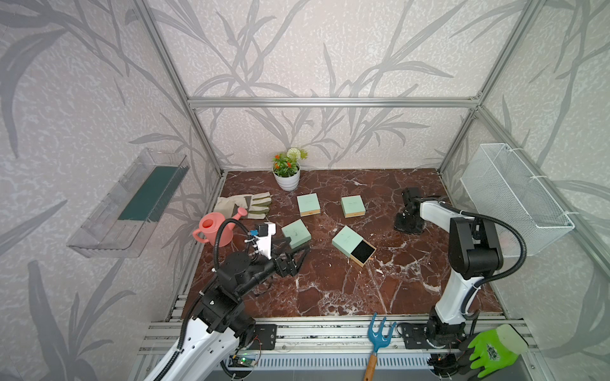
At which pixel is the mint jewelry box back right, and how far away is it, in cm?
(353, 206), 105.5 cm
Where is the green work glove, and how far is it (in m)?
(496, 349), 0.715 m
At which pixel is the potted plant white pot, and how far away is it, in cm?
(291, 183), 109.5 cm
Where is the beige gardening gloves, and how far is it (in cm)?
(257, 205), 107.9 cm
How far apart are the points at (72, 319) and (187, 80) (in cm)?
81.1
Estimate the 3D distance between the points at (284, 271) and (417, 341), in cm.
50.1
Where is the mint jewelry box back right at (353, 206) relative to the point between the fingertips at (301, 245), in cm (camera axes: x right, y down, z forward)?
20.5, -8.8, 37.2
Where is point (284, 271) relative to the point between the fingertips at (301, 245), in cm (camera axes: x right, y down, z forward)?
-3.5, 4.9, -8.2
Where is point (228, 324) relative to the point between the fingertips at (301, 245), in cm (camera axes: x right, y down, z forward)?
-14.9, 14.3, -15.6
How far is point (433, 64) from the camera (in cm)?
87.4
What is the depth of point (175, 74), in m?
0.862
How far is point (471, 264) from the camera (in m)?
0.515
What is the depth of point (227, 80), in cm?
91.2
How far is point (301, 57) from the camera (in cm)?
85.3
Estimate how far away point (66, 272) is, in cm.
52.9
